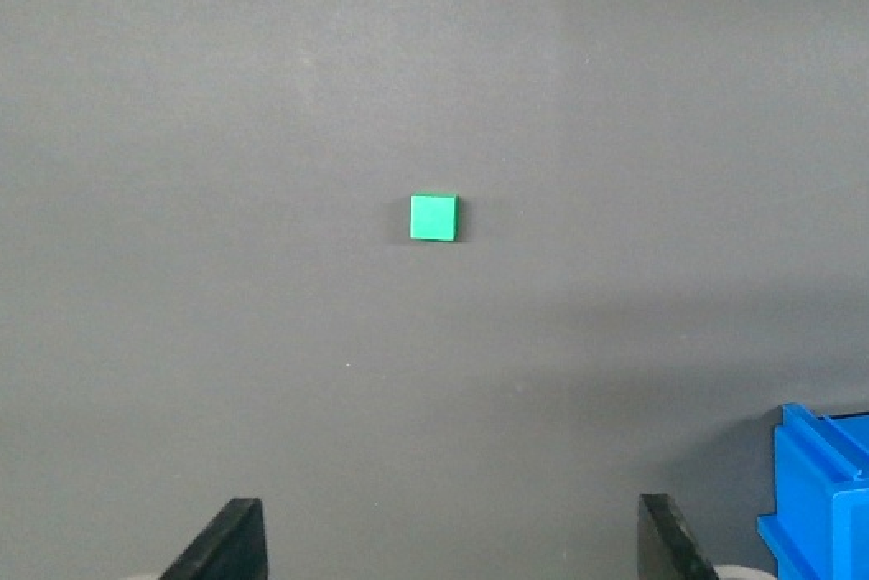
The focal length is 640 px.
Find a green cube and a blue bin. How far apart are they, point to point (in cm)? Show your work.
Green cube: at (435, 211), depth ≈ 52.4 cm
Blue bin: at (853, 511), depth ≈ 45.2 cm
Difference across the image ≈ 37.7 cm
Depth difference = 52.4 - 45.2 = 7.2 cm
Distance = sqrt(difference across the image^2 + depth difference^2) = sqrt(37.7^2 + 7.2^2) = 38.4 cm
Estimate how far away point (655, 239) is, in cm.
55.9
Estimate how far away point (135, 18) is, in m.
0.52
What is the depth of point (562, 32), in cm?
52.0
